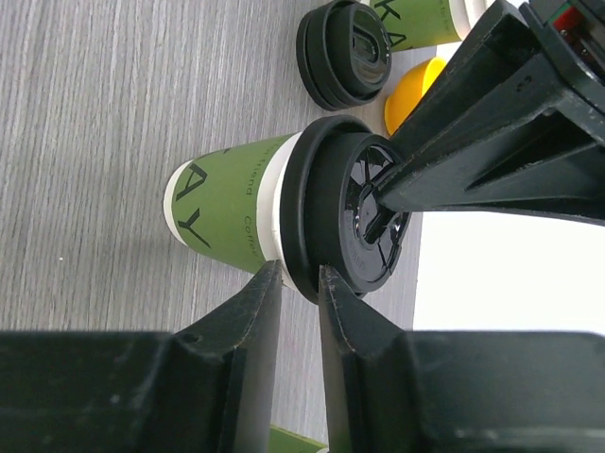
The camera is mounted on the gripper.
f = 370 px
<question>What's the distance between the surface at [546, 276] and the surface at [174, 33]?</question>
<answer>They're about 48.9 cm apart.</answer>
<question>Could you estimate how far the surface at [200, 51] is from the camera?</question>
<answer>I'd say 23.8 cm.</answer>
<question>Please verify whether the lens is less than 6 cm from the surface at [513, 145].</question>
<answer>nope</answer>
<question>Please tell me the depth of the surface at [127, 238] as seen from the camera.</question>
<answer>Roughly 20.7 cm from the viewpoint.</answer>
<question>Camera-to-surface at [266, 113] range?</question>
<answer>Depth: 28.6 cm.</answer>
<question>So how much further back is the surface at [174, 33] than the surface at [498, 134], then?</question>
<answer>About 10.5 cm further away.</answer>
